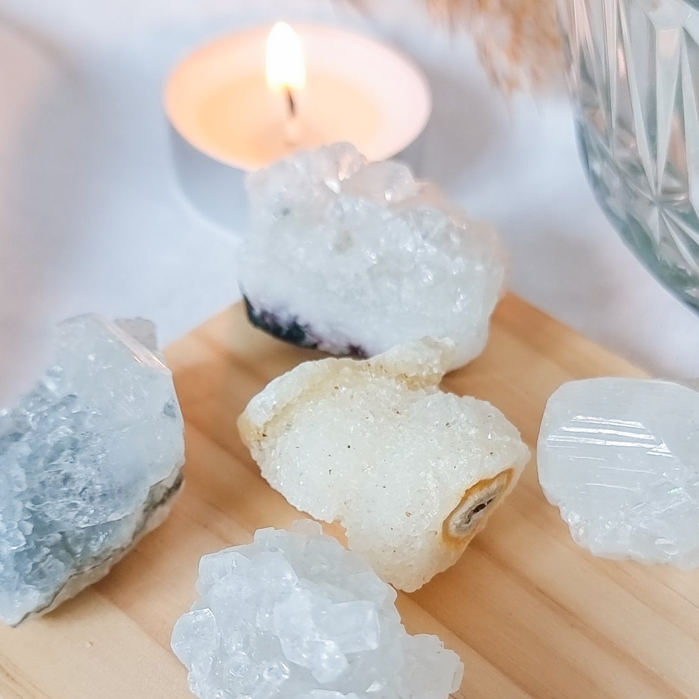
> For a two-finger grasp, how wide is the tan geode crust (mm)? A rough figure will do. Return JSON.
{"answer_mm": 30}
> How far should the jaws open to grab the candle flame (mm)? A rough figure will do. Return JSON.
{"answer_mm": 6}
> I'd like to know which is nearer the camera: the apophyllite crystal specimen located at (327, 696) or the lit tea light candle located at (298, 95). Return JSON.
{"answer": "apophyllite crystal specimen"}
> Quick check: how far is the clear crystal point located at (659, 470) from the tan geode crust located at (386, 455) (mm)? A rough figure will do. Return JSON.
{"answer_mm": 31}
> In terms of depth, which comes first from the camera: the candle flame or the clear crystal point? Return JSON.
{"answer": "clear crystal point"}
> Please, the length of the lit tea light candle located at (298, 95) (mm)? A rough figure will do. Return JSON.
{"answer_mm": 40}
